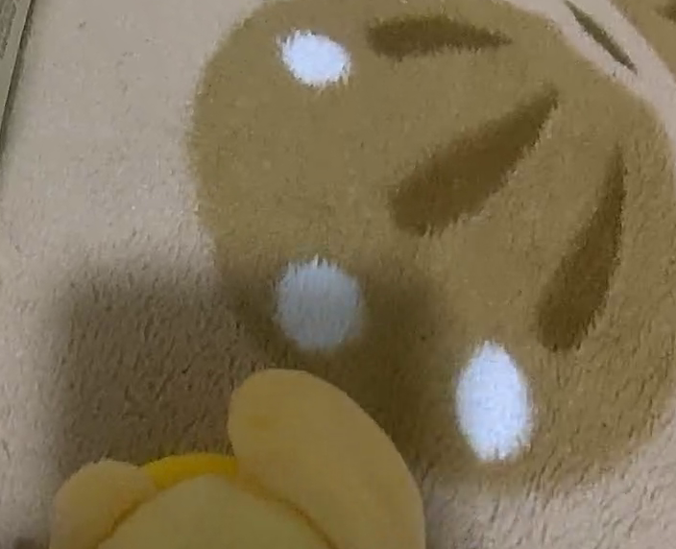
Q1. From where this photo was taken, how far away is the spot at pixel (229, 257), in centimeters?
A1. 13.5

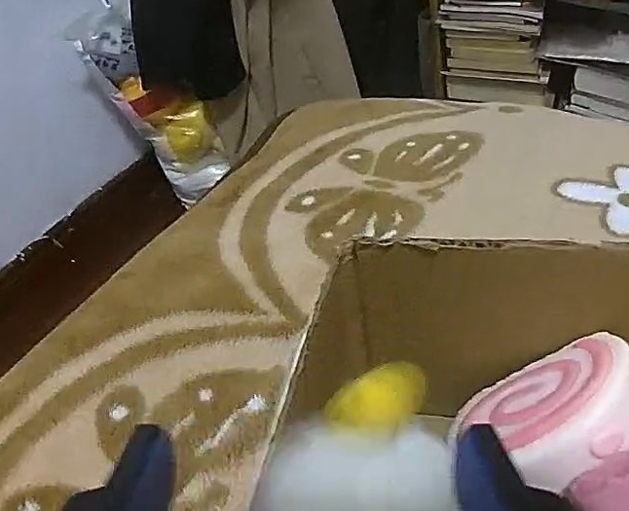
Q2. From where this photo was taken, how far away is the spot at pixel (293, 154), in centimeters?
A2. 52.8

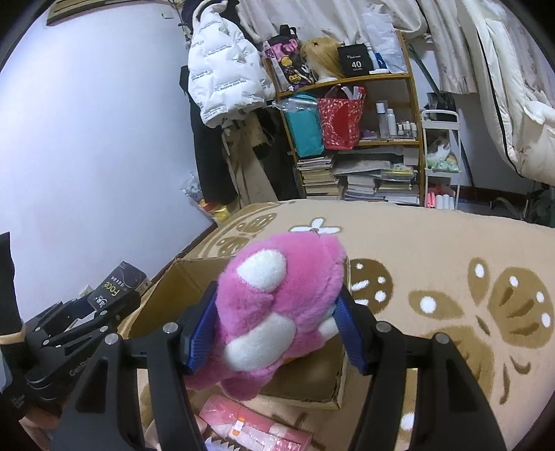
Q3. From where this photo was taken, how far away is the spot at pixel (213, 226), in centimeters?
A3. 142.8

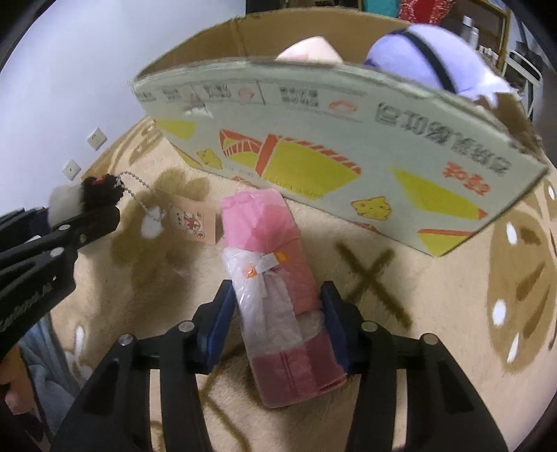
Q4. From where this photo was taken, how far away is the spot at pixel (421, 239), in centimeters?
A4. 11.3

